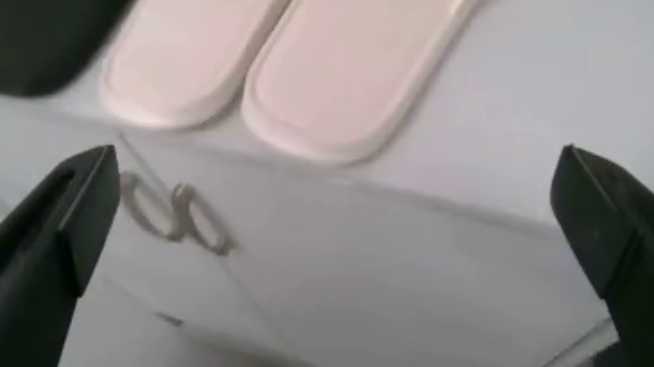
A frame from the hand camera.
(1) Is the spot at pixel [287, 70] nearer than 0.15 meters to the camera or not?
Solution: No
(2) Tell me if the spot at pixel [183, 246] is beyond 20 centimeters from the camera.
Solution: Yes
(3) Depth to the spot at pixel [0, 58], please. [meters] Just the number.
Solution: 0.321
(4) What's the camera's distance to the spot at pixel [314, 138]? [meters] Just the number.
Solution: 0.280
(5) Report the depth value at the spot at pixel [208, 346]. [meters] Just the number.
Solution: 1.031
